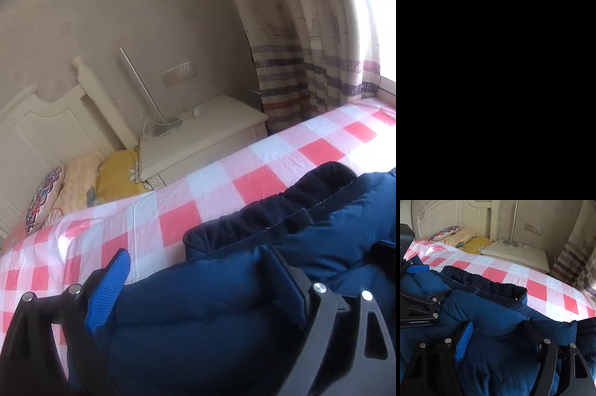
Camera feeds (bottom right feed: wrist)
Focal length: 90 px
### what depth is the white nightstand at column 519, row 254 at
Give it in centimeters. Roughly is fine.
Roughly 62 centimeters from the viewpoint.

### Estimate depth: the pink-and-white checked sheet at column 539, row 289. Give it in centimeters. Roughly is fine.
Its depth is about 22 centimeters.

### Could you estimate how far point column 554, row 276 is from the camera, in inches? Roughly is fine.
About 23 inches.

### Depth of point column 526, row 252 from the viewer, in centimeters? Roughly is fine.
I'd estimate 66 centimeters.

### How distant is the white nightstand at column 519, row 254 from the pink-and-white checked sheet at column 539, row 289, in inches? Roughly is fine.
I'd say 20 inches.

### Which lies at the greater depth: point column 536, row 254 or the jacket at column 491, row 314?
It's point column 536, row 254.

